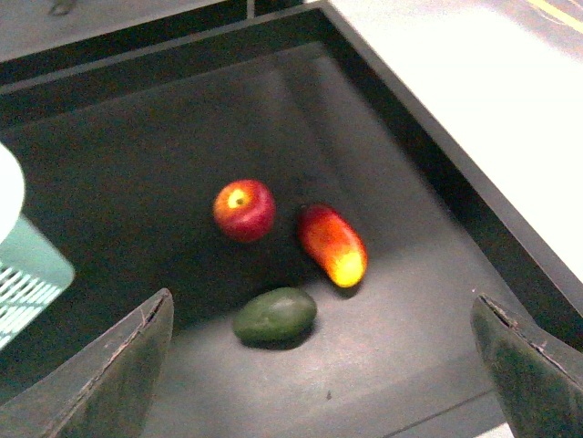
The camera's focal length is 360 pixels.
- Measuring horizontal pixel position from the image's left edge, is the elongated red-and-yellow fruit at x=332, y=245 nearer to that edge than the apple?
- No.
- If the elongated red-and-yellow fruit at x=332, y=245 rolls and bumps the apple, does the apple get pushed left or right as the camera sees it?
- Left.
